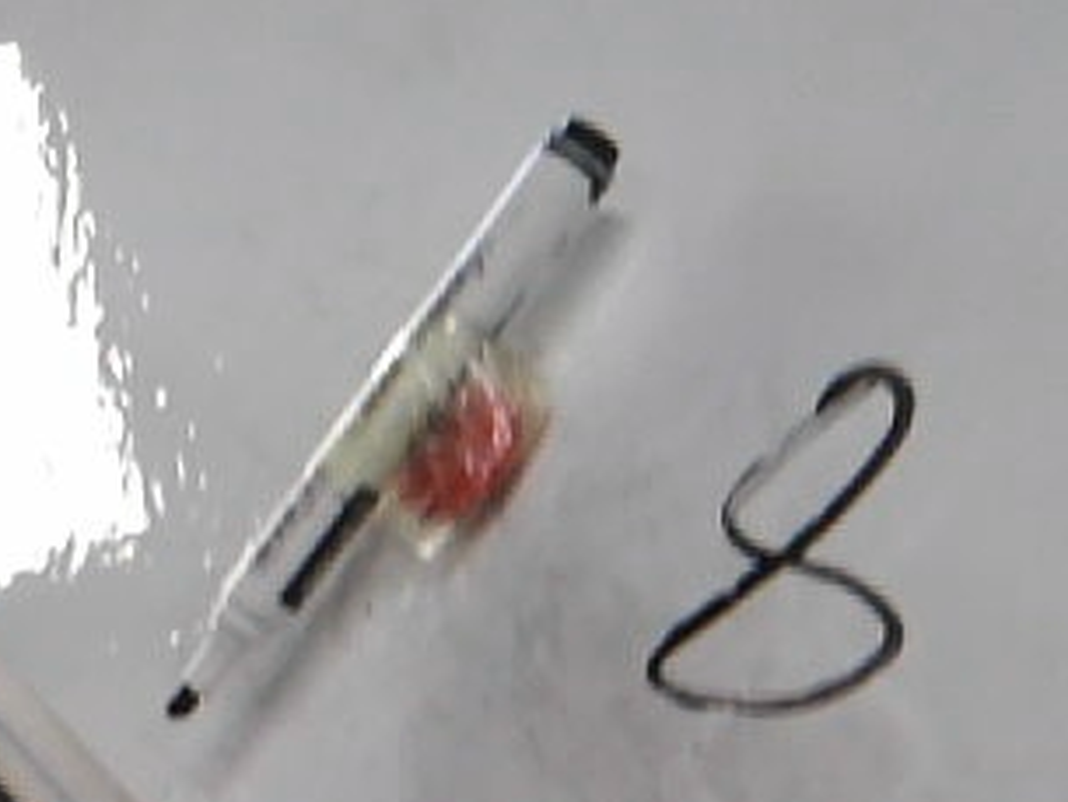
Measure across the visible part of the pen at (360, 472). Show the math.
Actual size: about 13.4 cm
Endpoints: (226, 667), (597, 132)
Apparent size = sqrt((597 - 226)^2 + (667 - 132)^2) = 651 px
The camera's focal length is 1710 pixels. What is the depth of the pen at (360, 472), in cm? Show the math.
Depth = focal length * actual size / apparent size = 1710 * 13.4 / 651 = 35.2 cm
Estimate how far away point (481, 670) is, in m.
0.319
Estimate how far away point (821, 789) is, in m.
0.262
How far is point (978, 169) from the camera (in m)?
0.290
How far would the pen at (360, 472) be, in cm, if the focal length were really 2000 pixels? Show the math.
Depth = focal length * actual size / apparent size = 2000 * 13.4 / 651 = 41.2 cm
